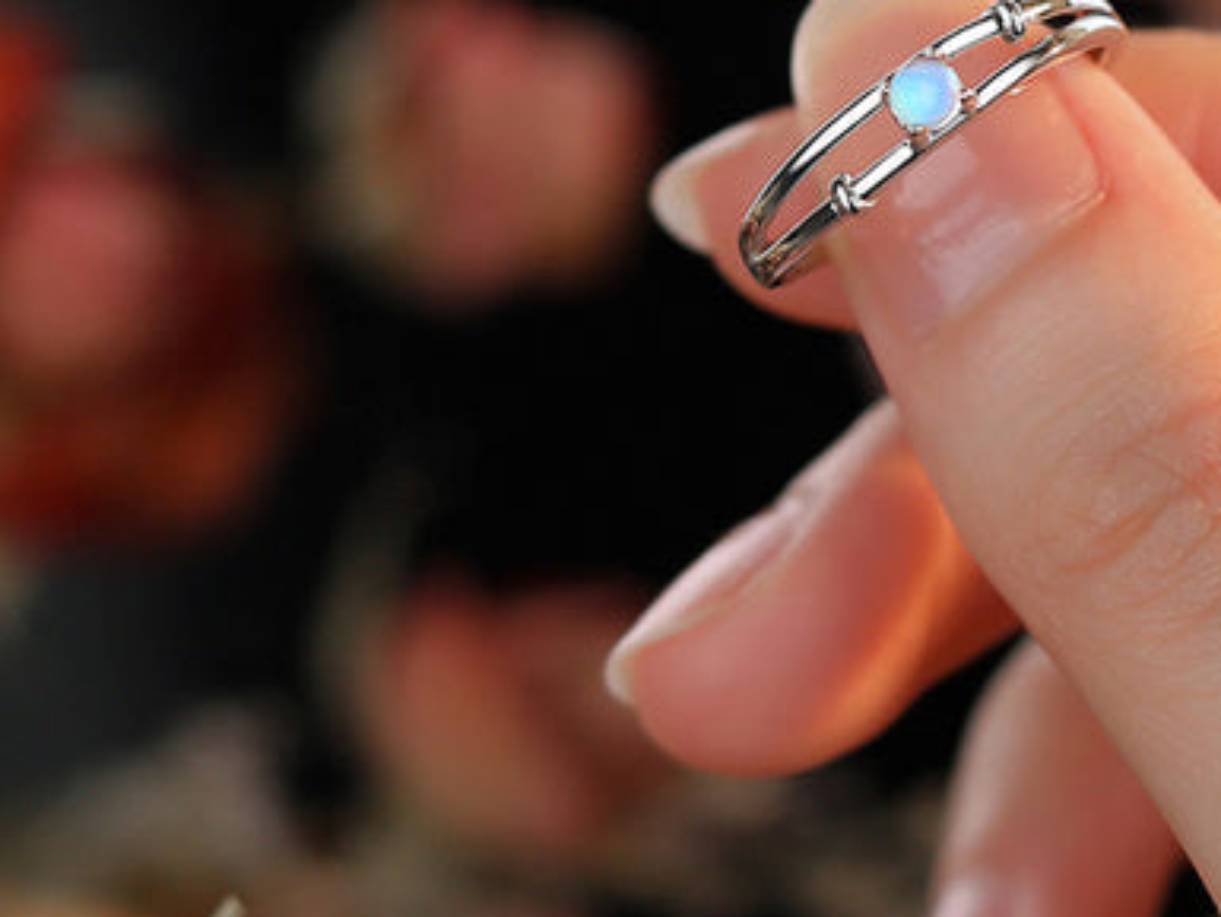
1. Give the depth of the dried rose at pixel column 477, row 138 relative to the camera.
Depth: 24.2 cm.
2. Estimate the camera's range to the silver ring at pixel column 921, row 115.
Depth: 15.0 cm.
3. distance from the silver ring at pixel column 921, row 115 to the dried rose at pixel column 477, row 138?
I'd say 9.7 cm.
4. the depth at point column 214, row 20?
Close to 24.3 cm.
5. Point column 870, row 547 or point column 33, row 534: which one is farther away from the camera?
Point column 33, row 534, it's more distant.
